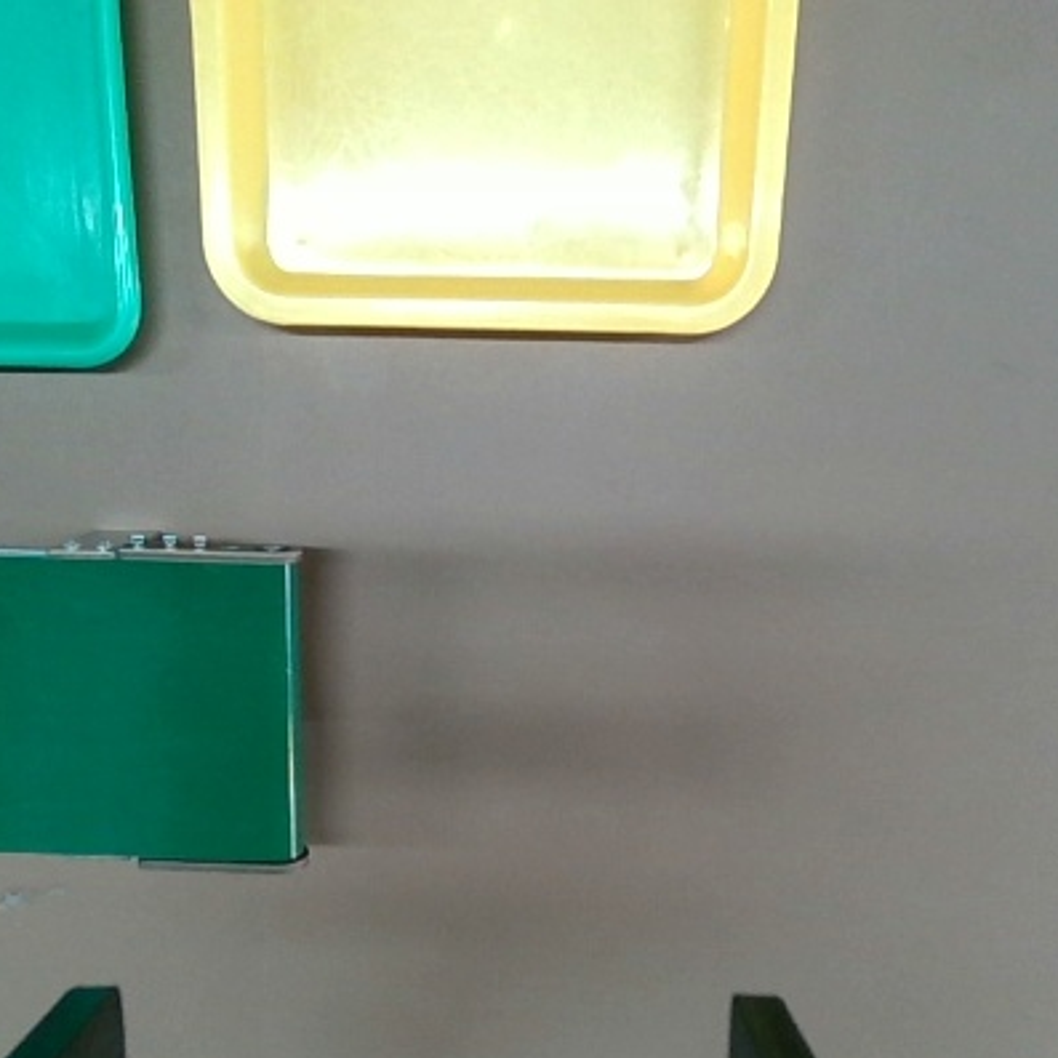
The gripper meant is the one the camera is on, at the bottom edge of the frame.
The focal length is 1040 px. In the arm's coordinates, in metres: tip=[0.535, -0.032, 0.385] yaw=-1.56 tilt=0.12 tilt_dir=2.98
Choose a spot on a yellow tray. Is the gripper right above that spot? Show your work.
Yellow tray: pixel (555, 166)
Where the gripper would land: (490, 587)
Error right in the image ≈ 0.034 m
Error up in the image ≈ 0.204 m
Image right, in the arm's axes = (cos(yaw), sin(yaw)) = (cos(-1.56), sin(-1.56)) = (0.011, -1.000)
Image up, in the arm's axes = (-sin(yaw), cos(yaw)) = (1.000, 0.011)
Move = error right × image right + error up × image up = 0.034 × (0.011, -1.000) + 0.204 × (1.000, 0.011) = (0.204, -0.032) m
Goal = tip + move = (0.535, -0.032) + (0.204, -0.032) = (0.739, -0.064) m
Distance to move = √(0.204² + (-0.032)²) = 0.206 m
Lined up (within 0.02 m)? 0.206 ≥ 0.02, so no
